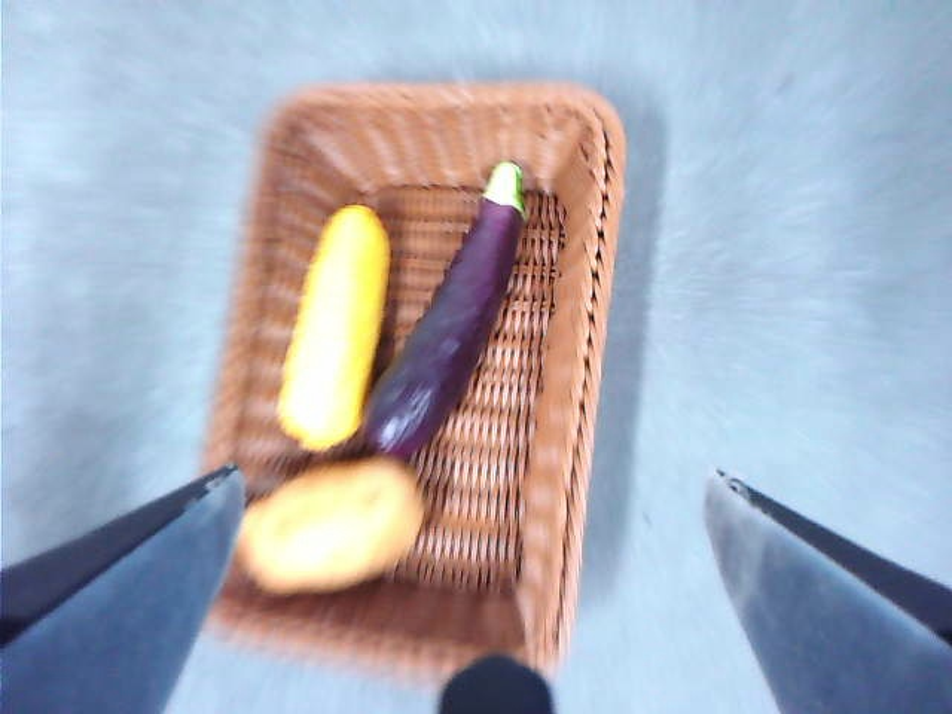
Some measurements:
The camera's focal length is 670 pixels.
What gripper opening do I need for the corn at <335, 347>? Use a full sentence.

In reality, the corn at <335, 347> is 44 millimetres wide.

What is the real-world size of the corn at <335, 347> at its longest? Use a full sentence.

In the real world, the longest dimension of the corn at <335, 347> is about 133 millimetres.

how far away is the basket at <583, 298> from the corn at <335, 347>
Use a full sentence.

The basket at <583, 298> lies at a distance from the corn at <335, 347> of about 129 millimetres.

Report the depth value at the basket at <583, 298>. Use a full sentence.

Relative to the camera, the basket at <583, 298> sits at a depth of 311 millimetres.

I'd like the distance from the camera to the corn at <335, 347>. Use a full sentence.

From the lens, the corn at <335, 347> is about 344 millimetres away.

